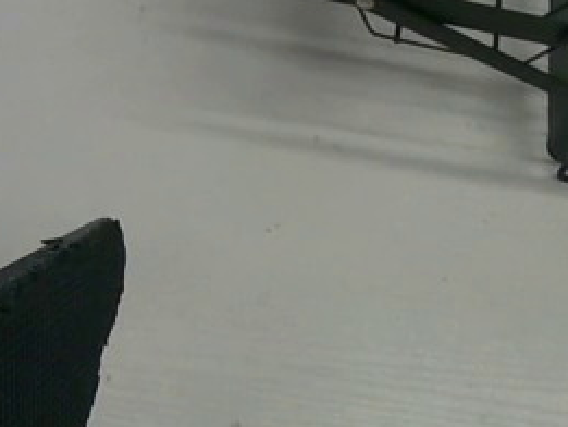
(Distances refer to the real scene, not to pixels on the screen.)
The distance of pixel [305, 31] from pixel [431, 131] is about 9.4 centimeters.
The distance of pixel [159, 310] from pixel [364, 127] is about 14.5 centimeters.
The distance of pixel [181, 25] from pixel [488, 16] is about 19.4 centimeters.
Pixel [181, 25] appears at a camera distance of 48.5 centimeters.
